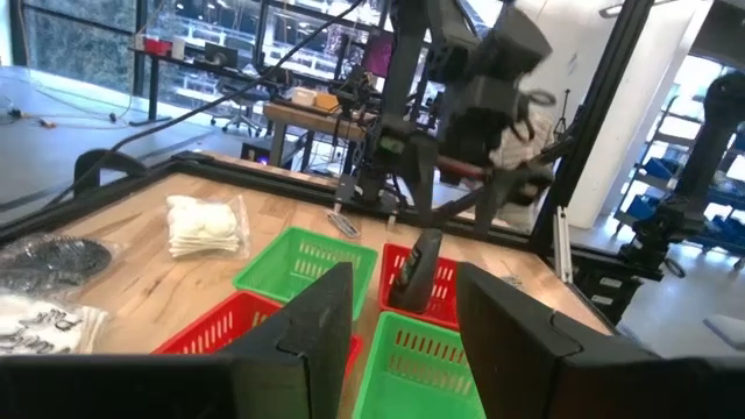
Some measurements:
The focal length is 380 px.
The TCP reaches the green basket at pixel (417, 382) after a tool-frame translation of 2.8 centimeters to the right, 20.4 centimeters down and 17.1 centimeters forward.
To face the red basket at pixel (245, 310) head-on, the arm should shift in its camera frame down.
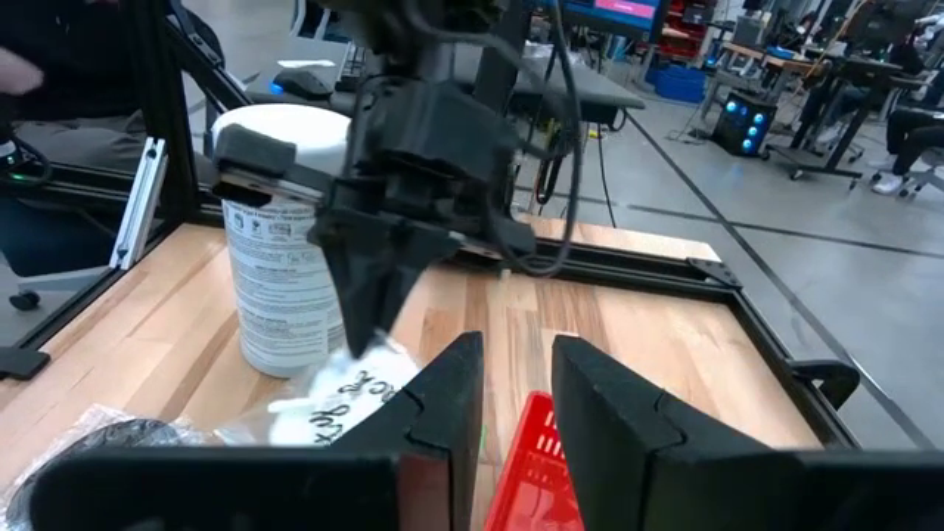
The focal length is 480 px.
The TCP reaches the red basket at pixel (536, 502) after a tool-frame translation of 3.8 centimeters to the right, 24.1 centimeters down and 18.3 centimeters forward.
